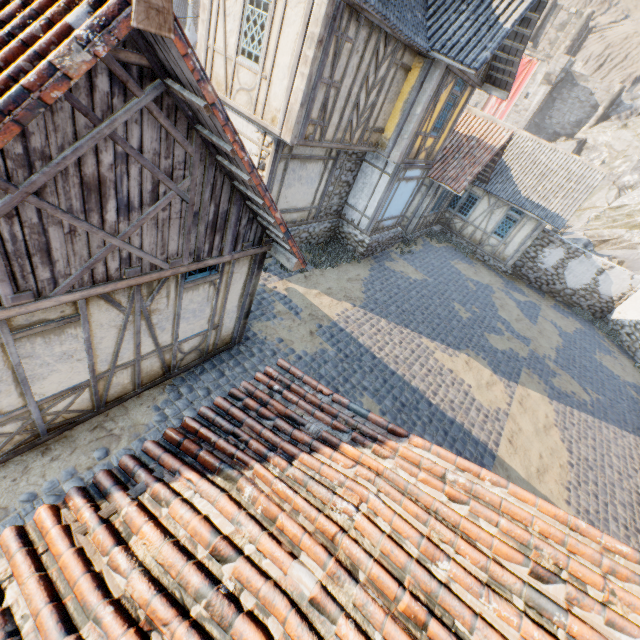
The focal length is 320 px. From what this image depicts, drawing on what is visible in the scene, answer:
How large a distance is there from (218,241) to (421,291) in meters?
10.6

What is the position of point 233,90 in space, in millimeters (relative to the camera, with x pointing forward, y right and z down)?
(8688, -2348, -6231)

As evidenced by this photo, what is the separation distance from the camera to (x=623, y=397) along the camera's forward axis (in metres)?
13.1

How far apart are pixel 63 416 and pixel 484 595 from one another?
6.06 meters

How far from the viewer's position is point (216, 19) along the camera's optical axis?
8195 mm

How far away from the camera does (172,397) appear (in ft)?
21.2

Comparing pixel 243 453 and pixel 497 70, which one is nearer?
pixel 243 453

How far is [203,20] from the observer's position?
27.9 ft

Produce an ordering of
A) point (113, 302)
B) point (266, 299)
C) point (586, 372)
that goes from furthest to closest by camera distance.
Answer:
point (586, 372) > point (266, 299) > point (113, 302)

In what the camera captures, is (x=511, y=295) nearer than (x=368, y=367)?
No

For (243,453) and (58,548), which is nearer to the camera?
(58,548)

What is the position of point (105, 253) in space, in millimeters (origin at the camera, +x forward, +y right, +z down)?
(3639, -2439, -756)

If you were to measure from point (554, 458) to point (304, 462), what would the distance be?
31.6ft

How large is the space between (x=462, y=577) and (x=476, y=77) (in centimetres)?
1490

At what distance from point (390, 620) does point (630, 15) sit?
11958 cm

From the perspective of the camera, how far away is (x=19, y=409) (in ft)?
14.5

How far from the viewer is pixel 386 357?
9711mm

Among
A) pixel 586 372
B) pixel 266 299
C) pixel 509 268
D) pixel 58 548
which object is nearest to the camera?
pixel 58 548

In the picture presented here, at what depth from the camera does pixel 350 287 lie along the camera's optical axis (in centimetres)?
1194

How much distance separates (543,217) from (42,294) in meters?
20.7

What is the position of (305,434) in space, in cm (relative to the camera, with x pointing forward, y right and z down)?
(299, -14, 107)

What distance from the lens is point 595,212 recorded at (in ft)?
107

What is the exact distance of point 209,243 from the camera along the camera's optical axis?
479 centimetres
